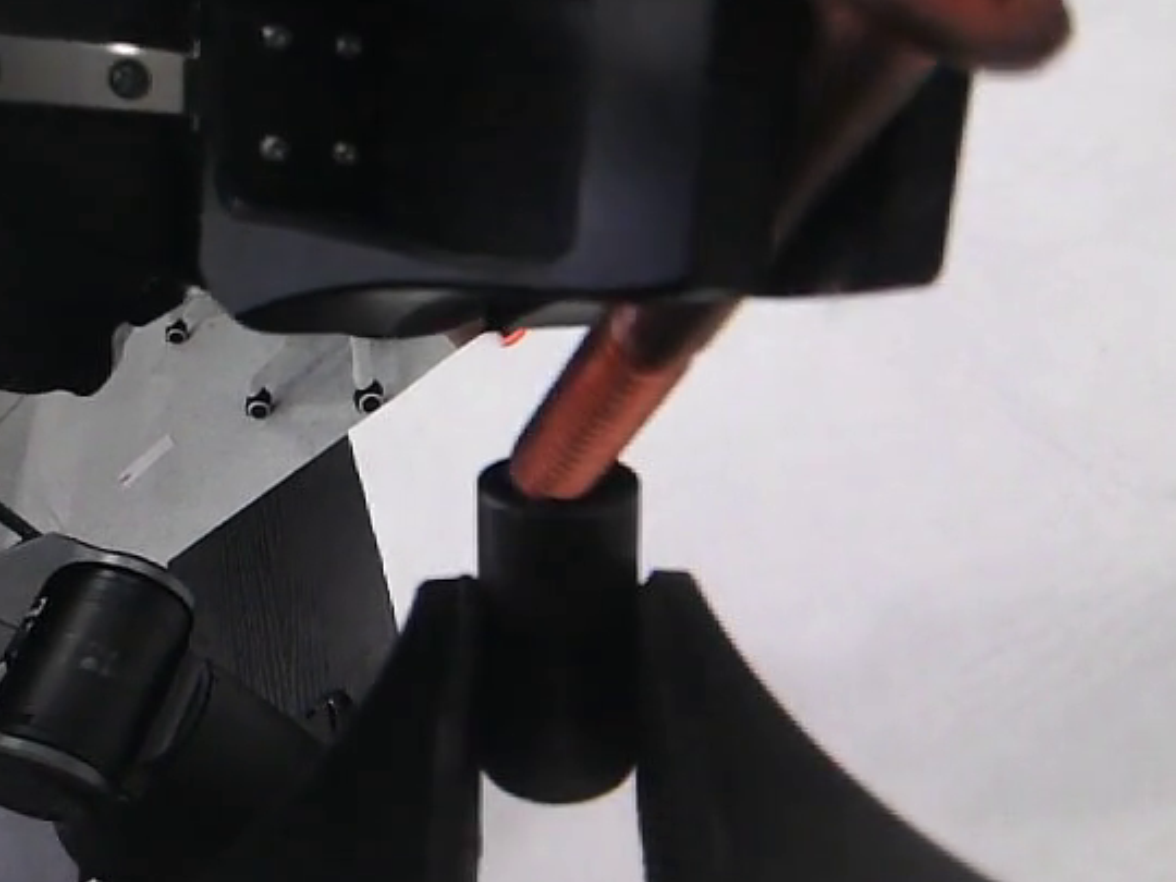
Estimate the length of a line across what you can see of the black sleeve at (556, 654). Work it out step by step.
True size ~ 3.1 cm
Opposite edges: (556, 802), (558, 499)
Apparent size = sqrt((558 - 556)**2 + (802 - 499)**2) = 303 px
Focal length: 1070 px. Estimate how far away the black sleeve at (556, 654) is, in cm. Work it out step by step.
Distance from the camera = focal length * true size / apparent size = 1070 * 3.1 / 303 = 10.9 cm
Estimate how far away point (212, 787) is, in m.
0.467
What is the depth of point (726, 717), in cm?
8.8
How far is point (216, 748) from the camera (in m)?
0.472
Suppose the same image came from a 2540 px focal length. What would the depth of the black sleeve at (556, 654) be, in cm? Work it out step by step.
Distance from the camera = focal length * true size / apparent size = 2540 * 3.1 / 303 = 26.0 cm
